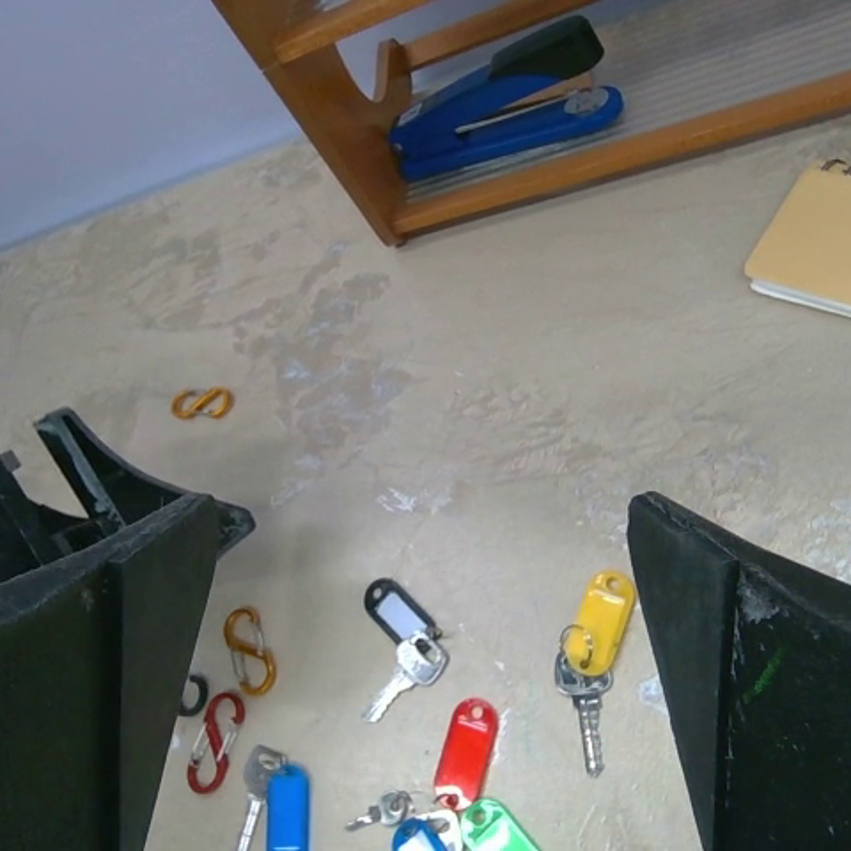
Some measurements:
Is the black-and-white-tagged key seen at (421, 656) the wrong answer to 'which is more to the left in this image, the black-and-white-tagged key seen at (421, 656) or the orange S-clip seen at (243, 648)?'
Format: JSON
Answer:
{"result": "yes"}
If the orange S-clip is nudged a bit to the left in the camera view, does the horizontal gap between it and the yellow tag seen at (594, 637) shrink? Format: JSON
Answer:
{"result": "no"}
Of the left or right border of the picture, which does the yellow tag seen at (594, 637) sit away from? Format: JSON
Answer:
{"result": "left"}
